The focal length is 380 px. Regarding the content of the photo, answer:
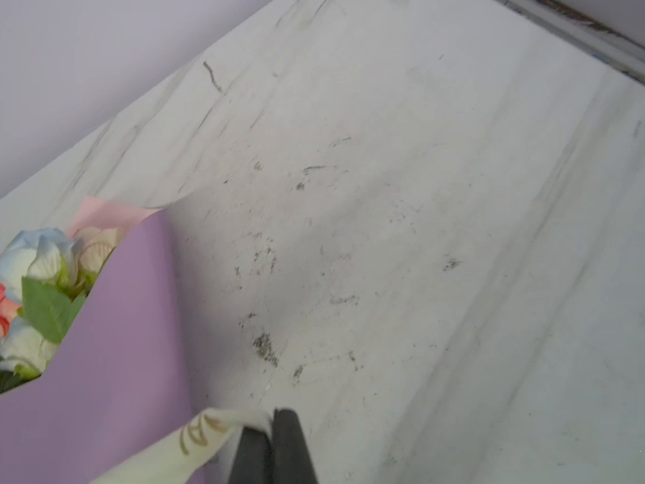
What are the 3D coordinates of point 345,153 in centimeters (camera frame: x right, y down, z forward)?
(1.9, -7.9, 36.3)

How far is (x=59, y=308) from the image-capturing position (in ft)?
0.974

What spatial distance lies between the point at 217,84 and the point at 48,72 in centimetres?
21.4

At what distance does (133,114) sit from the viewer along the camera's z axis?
0.473 metres

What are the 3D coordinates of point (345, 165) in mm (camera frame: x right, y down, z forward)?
(19, -68, 358)

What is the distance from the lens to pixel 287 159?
1.239ft

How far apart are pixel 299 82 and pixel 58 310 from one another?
0.318 meters

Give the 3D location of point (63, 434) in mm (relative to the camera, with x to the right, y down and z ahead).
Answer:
(-193, 133, 267)

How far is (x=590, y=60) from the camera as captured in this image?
1.110ft

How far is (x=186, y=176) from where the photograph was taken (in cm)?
40.5

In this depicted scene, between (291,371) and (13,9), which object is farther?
(13,9)

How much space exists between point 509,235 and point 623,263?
0.063 metres

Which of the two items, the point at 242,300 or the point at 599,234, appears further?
the point at 242,300

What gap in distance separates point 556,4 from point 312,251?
0.364 metres

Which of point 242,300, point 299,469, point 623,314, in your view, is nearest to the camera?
point 299,469

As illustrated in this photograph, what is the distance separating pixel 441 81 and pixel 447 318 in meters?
0.207

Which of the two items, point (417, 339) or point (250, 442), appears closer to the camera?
point (250, 442)

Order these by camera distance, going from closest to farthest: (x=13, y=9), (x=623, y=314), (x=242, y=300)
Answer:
(x=623, y=314) → (x=242, y=300) → (x=13, y=9)

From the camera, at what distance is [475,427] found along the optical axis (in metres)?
0.260

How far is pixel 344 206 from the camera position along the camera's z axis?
0.342m

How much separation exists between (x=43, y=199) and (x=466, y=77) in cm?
51.6

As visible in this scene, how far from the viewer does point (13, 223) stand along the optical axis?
45.4 centimetres

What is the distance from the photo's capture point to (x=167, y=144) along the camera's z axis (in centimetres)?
43.3
